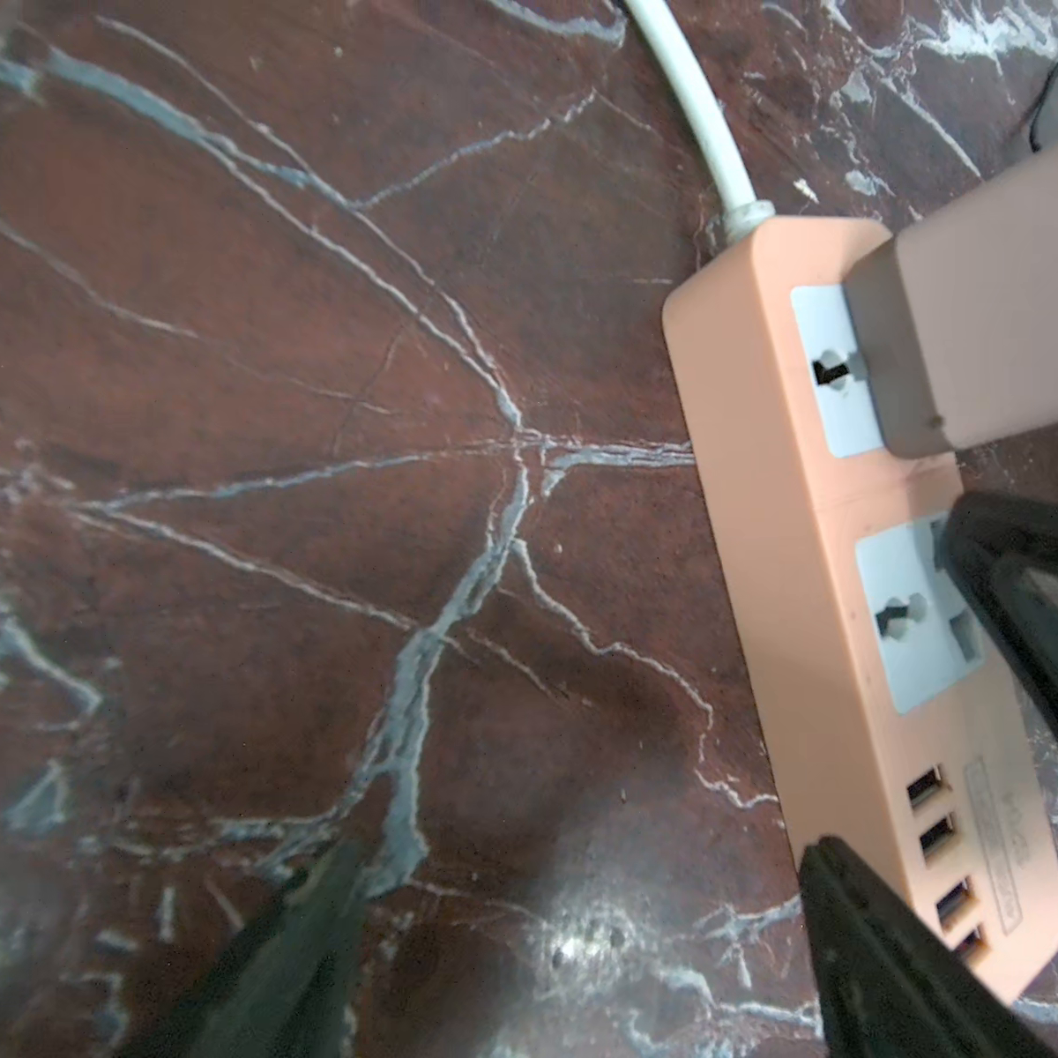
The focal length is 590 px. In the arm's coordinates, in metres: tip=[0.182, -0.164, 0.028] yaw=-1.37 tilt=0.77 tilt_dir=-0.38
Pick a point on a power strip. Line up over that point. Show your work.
Power strip: at (883, 689)
Where the gripper would land: (527, 824)
Offset right in the image: about 0.062 m
Offset up in the image: about 0.023 m
Image right, in the arm's axes = (cos(yaw), sin(yaw)) = (cos(-1.37), sin(-1.37)) = (0.199, -0.980)
Image up, in the arm's axes = (-sin(yaw), cos(yaw)) = (0.980, 0.199)
Move = offset right * image right + offset up * image up = 0.062 * (0.199, -0.980) + 0.023 * (0.980, 0.199) = (0.035, -0.056) m
New position = tip + move = (0.182, -0.164) + (0.035, -0.056) = (0.217, -0.220) m
Length of the move = sqrt(0.035^2 + (-0.056)^2) = 0.066 m
Lined up already (within 0.02 m)? 0.066 >= 0.02, so no
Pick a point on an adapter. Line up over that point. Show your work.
Adapter: at (1013, 314)
Where the gripper would land: (527, 824)
Offset right in the image: about 0.062 m
Offset up in the image: about 0.083 m
Image right, in the arm's axes = (cos(yaw), sin(yaw)) = (cos(-1.37), sin(-1.37)) = (0.199, -0.980)
Image up, in the arm's axes = (-sin(yaw), cos(yaw)) = (0.980, 0.199)
Move = offset right * image right + offset up * image up = 0.062 * (0.199, -0.980) + 0.083 * (0.980, 0.199) = (0.094, -0.044) m
New position = tip + move = (0.182, -0.164) + (0.094, -0.044) = (0.276, -0.208) m
Length of the move = sqrt(0.094^2 + (-0.044)^2) = 0.104 m
Lined up already (within 0.02 m)? 0.104 >= 0.02, so no
